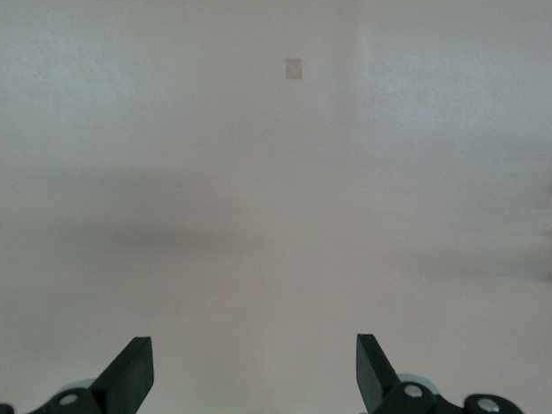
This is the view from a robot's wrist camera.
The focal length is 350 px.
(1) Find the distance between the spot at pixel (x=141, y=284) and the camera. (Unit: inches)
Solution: about 23.1 inches
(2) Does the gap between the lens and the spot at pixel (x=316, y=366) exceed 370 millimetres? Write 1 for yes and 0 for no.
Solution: 1
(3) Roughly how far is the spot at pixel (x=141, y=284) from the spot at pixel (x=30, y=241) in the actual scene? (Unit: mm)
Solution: about 194 millimetres
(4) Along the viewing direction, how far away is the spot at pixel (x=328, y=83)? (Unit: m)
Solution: about 0.515 metres
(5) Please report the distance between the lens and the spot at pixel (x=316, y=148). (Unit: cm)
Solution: about 53.6 centimetres
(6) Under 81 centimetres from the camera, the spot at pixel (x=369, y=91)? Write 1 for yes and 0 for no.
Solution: 1
